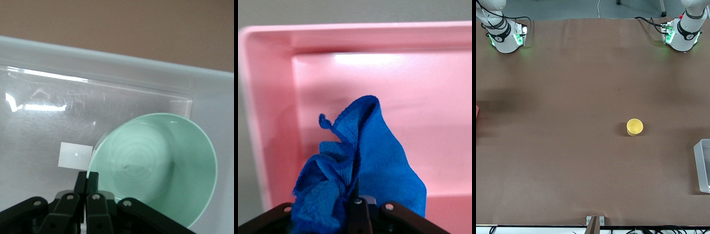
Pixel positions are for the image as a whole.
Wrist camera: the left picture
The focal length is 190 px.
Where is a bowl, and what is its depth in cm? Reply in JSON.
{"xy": [156, 165], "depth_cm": 21.7}
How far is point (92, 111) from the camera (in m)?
0.263
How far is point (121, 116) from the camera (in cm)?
26.5
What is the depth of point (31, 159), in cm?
26.5
